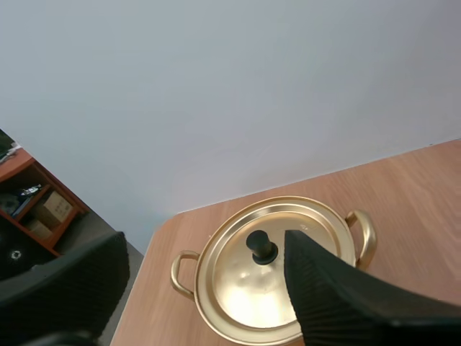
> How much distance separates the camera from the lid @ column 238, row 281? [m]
roughly 0.280 m
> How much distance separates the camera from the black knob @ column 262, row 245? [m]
roughly 0.267 m
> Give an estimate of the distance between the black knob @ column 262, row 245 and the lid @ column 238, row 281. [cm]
roughly 4.7 cm
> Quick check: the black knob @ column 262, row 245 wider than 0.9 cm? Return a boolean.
true
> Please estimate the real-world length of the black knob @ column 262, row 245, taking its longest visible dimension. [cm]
roughly 3.3 cm
